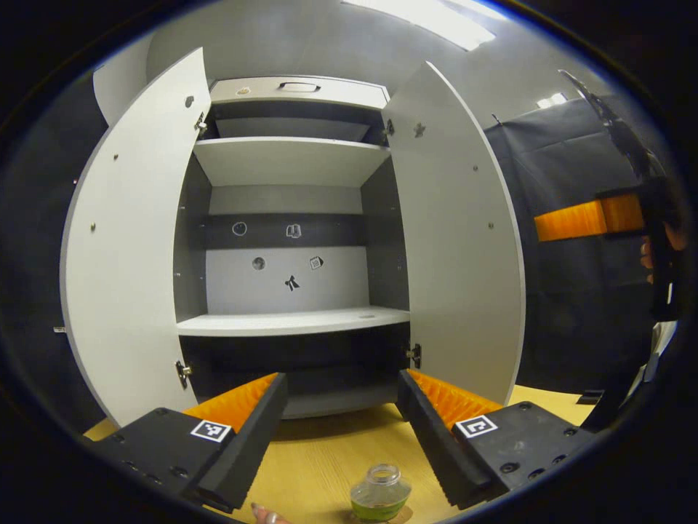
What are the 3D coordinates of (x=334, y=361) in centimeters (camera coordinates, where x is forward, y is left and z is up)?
(67.3, 4.2, -35.6)

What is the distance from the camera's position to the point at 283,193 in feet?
2.258

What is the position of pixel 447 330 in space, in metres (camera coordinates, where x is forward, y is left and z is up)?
(0.358, -0.170, -0.132)

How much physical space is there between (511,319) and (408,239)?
290 millimetres

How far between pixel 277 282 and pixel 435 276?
0.453 metres

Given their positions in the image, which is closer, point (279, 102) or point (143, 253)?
point (143, 253)

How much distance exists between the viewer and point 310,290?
691 millimetres

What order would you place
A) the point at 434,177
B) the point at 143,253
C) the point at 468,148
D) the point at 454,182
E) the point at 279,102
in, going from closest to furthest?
the point at 143,253, the point at 468,148, the point at 454,182, the point at 434,177, the point at 279,102

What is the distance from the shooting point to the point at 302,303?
0.679 m

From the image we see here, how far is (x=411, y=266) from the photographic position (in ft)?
1.556

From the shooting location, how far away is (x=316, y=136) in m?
0.669

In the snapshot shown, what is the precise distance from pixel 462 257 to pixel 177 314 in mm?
534

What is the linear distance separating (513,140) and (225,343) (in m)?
1.657

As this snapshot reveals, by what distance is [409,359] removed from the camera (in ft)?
1.503

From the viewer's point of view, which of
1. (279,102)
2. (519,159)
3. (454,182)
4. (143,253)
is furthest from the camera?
(519,159)

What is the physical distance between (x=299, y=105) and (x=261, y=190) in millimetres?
325

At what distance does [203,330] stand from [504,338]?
18.45 inches

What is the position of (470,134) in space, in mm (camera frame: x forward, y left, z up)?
(273, -190, 224)

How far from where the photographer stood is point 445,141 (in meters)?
0.331

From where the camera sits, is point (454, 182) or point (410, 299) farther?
point (410, 299)

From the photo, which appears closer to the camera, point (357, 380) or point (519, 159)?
point (357, 380)

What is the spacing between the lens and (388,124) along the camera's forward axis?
504 millimetres

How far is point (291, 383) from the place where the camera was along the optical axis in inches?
20.39
